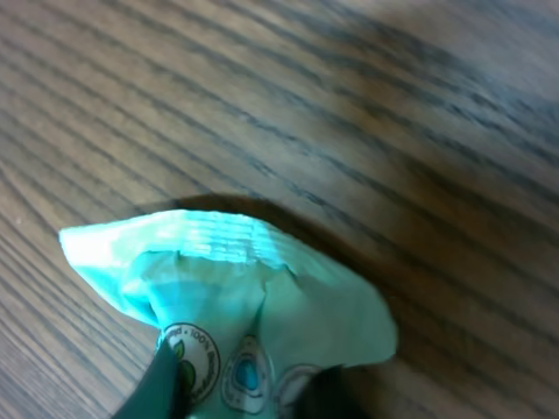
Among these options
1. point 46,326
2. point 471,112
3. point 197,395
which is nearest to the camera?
point 197,395

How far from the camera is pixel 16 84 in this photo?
10.8 cm

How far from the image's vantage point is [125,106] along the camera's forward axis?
0.335 ft

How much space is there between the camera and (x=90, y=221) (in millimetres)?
112

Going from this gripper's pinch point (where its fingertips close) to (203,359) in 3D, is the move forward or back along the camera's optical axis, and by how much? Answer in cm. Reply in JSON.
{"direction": "back", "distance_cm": 2.3}

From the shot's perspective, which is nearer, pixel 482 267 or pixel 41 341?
pixel 482 267

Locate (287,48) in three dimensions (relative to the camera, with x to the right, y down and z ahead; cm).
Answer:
(0.2, -3.9, 9.0)

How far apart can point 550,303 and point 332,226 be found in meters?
0.051

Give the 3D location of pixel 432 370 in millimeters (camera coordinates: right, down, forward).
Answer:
(38, 41, 99)

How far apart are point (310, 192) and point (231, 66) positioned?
37mm

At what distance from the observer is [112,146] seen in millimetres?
105

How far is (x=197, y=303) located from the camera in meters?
0.084

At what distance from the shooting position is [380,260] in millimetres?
96

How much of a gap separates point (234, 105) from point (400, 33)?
0.041 m

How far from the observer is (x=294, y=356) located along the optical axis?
77mm

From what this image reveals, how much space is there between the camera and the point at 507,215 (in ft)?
0.290

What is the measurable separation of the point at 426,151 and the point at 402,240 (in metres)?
0.021

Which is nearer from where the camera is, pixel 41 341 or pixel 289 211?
pixel 289 211

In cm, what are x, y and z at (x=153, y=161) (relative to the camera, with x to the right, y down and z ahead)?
(-3.6, -1.4, 10.3)

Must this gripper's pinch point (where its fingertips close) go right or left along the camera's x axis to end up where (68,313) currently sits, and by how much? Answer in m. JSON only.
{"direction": "left", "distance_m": 0.062}

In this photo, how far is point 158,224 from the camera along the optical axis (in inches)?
3.88

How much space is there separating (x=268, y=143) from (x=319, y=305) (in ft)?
0.135

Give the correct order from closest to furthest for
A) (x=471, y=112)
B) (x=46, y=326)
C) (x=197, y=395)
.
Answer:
(x=197, y=395) < (x=471, y=112) < (x=46, y=326)

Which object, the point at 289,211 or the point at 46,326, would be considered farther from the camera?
the point at 46,326

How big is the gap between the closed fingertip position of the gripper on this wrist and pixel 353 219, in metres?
0.042

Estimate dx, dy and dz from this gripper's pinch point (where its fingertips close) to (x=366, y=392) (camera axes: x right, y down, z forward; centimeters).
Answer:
(3.2, 1.5, 0.9)

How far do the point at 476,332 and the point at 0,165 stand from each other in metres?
0.147
